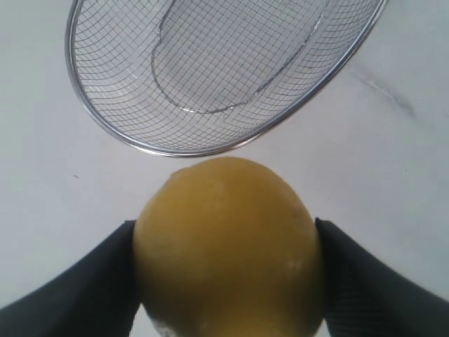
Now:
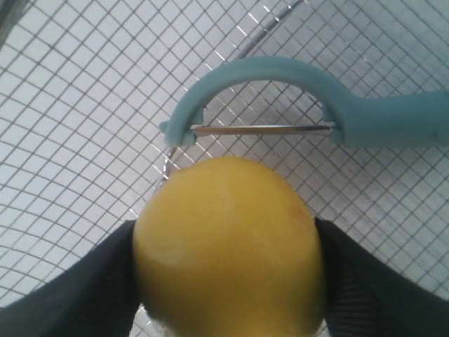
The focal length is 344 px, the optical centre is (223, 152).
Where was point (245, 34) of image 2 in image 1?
out of view
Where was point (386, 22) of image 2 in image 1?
out of view
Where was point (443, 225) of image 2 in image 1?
[286, 39]
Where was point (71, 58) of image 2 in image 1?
out of view
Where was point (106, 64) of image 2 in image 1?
out of view
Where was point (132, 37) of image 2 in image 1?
out of view
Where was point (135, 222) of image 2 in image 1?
on the gripper
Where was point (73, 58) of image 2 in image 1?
out of view
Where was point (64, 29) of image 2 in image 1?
out of view
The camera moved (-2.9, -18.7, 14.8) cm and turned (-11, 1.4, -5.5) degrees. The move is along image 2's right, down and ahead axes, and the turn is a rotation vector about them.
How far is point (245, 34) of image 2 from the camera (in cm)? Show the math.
Match in image 1: out of view, so can't triangulate
Estimated depth ~ 15.4 cm
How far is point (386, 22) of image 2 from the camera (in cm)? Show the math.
Match in image 1: out of view, so can't triangulate
Estimated depth ~ 14.7 cm
